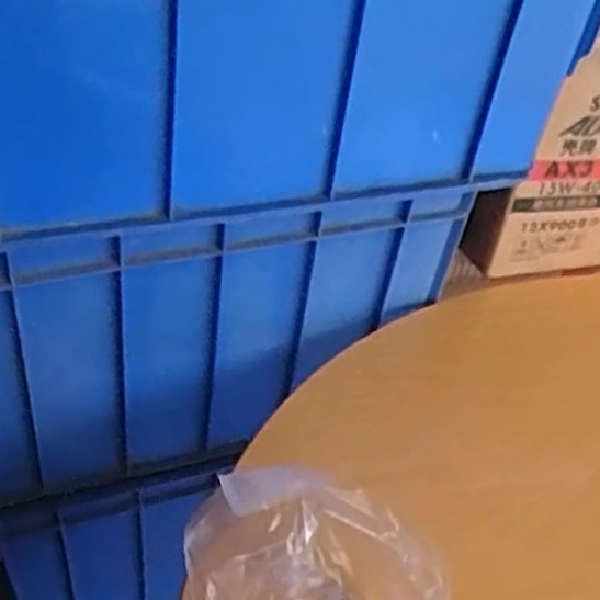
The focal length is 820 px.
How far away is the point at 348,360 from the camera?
72.1cm

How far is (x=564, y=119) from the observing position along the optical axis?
0.74 metres

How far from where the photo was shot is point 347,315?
30.31 inches

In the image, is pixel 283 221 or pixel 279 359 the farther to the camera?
pixel 279 359

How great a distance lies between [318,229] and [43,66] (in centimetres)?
26.3

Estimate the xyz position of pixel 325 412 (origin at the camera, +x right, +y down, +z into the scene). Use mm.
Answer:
(21, 93, 671)

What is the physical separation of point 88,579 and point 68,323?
329 mm

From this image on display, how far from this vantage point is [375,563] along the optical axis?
548mm

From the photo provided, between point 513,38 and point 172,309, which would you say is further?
point 172,309

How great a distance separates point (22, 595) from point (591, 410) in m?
0.59

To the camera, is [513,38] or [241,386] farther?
[241,386]

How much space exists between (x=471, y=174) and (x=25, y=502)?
1.685 feet

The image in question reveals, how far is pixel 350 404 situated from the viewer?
679mm

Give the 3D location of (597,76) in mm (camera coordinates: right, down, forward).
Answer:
(245, -184, 715)

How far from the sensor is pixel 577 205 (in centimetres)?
80.5

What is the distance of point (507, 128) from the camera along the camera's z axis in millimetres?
670

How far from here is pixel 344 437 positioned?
653mm

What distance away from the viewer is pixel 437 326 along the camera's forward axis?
2.487 ft

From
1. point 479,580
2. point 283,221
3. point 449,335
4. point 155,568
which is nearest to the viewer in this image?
point 479,580

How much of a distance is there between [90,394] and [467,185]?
370mm

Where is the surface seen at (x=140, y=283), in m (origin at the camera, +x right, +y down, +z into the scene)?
(-0.127, -0.013, 0.647)

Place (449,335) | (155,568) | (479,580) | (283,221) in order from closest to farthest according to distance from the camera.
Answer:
(479,580), (283,221), (449,335), (155,568)

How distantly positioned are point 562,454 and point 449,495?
0.11 m
